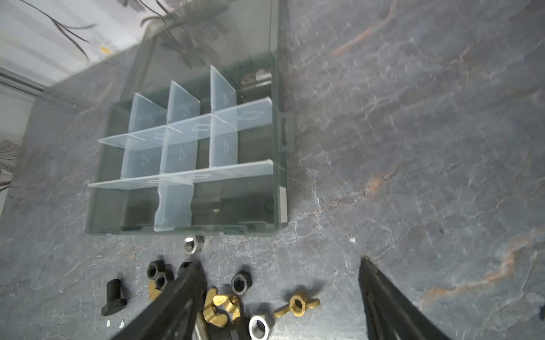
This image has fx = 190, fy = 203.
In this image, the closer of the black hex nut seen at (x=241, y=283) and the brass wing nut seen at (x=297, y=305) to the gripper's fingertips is the brass wing nut.
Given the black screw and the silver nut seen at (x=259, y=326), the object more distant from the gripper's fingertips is the black screw.
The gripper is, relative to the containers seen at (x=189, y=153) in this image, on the right.
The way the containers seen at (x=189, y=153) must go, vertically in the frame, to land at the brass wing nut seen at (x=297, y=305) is down.
